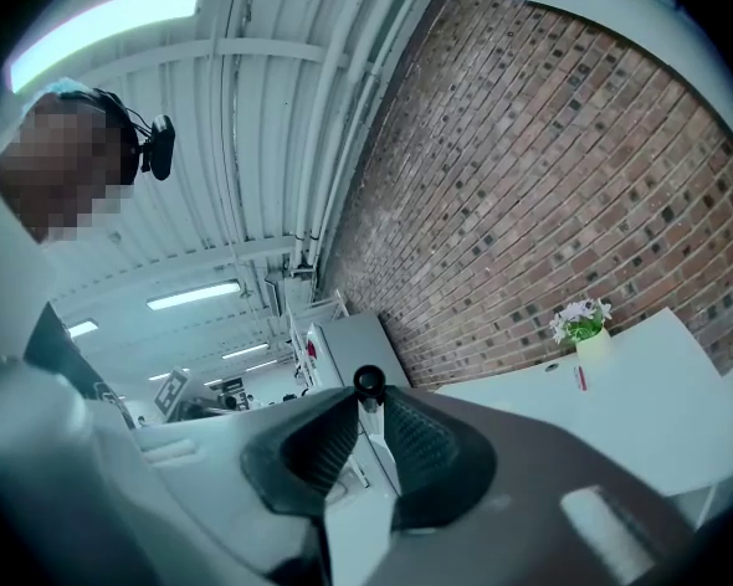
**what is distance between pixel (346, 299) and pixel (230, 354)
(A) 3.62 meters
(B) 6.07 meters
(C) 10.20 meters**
(A)

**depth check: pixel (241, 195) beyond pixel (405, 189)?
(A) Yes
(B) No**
(A)

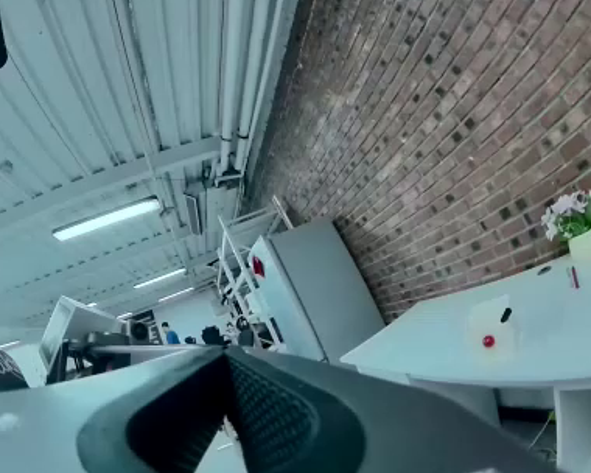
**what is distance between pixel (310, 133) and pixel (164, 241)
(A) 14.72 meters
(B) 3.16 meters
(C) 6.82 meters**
(B)

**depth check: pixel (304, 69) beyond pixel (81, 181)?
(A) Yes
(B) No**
(B)

